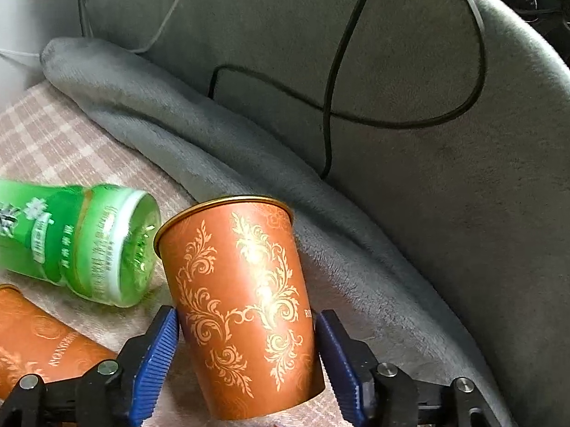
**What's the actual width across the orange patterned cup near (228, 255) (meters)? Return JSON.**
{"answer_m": 0.052}

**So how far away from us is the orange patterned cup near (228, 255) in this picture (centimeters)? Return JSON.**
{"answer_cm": 10.3}

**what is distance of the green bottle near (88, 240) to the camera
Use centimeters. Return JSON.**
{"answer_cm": 11.1}

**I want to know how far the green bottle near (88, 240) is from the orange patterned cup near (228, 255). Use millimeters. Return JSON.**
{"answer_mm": 64}

